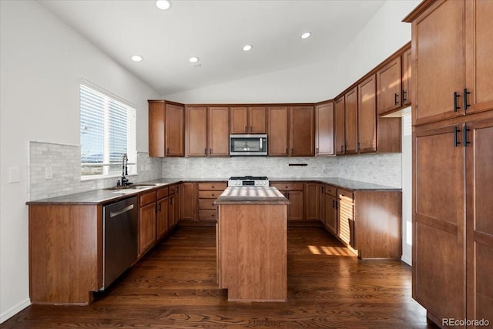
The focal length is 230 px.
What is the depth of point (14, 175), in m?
1.86
